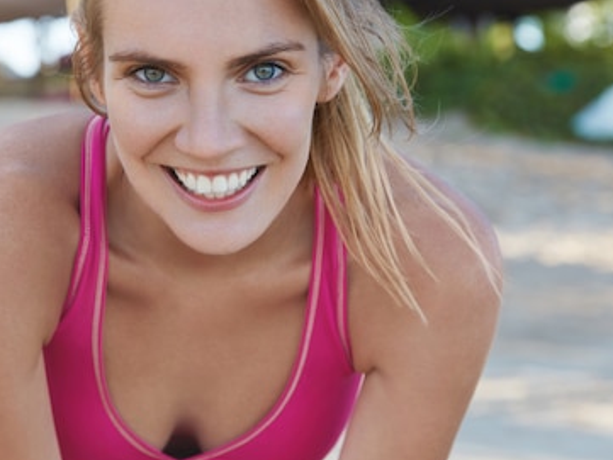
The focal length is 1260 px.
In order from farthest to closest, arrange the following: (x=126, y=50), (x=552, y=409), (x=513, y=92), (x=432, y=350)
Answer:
(x=513, y=92) → (x=552, y=409) → (x=432, y=350) → (x=126, y=50)

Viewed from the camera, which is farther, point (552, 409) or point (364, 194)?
point (552, 409)

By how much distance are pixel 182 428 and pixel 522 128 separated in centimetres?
1290

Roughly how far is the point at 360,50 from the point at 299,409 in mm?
543

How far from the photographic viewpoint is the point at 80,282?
1.70 metres

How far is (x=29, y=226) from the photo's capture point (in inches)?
63.5

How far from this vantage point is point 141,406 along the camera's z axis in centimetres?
185

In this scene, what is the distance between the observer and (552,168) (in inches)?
466

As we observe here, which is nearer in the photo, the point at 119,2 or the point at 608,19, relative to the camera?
the point at 119,2

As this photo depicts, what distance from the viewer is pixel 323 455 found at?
6.49ft

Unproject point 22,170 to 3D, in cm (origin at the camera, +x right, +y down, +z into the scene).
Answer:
(-37, -8, 164)

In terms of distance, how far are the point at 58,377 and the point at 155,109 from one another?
18.3 inches

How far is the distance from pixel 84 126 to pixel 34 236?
24 cm

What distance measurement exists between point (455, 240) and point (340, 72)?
0.29m

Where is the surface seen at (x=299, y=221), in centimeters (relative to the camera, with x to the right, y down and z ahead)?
(-1, -1, 182)

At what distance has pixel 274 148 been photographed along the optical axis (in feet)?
5.12

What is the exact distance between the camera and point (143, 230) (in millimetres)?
1770

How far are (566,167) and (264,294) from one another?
1051 cm

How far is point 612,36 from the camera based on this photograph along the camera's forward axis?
15.0 metres

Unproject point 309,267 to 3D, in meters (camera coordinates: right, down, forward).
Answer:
(0.00, 0.05, 1.80)

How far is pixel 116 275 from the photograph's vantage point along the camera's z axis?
1.76 metres

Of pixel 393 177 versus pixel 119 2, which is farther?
pixel 393 177

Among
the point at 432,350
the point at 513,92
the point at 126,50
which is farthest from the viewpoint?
the point at 513,92
